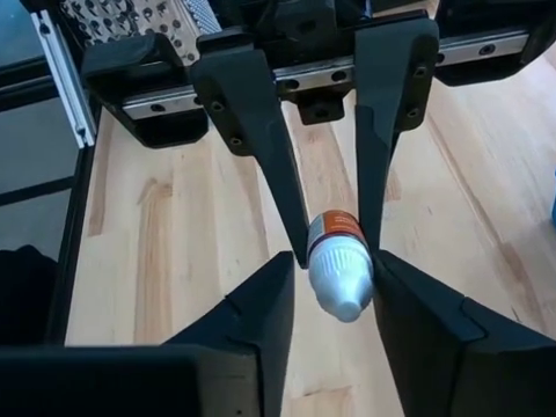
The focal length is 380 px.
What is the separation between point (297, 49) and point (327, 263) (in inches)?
3.65

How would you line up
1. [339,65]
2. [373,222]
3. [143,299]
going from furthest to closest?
[143,299] > [339,65] > [373,222]

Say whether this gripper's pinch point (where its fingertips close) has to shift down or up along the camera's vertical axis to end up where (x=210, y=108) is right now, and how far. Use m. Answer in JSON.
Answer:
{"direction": "up", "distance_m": 0.057}

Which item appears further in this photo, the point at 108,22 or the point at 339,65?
the point at 108,22

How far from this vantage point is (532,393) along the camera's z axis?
4.2 cm

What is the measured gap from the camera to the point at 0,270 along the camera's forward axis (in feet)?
1.294

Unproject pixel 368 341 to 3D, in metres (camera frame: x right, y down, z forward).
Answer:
(0.069, 0.100, 0.280)

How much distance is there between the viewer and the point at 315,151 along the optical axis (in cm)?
38.8

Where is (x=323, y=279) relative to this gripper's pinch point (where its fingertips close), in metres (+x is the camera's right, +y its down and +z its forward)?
(-0.007, 0.000, -0.015)

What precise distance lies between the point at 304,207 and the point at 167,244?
263mm

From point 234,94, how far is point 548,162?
0.319m

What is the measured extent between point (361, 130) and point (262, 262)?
224mm

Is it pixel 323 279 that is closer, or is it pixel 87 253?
pixel 323 279

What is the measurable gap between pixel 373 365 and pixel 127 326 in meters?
0.207

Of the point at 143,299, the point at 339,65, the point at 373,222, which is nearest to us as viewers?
the point at 373,222

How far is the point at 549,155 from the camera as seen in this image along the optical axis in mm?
324

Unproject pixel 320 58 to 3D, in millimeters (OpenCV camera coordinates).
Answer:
(17, -61, 151)

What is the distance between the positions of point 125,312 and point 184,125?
8.49 inches

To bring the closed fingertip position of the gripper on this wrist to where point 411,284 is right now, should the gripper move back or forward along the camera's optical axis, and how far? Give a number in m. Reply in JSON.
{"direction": "back", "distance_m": 0.028}

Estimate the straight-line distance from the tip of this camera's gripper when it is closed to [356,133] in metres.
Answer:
0.049

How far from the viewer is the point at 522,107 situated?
0.358 m

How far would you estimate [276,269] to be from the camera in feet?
0.299

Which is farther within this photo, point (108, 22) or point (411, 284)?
point (108, 22)

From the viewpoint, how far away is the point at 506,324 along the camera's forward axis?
0.202ft

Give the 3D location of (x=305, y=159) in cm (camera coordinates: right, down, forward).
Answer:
(2.8, -5.0, 38.5)

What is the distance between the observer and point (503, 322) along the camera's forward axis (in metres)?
0.062

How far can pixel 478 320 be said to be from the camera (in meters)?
0.063
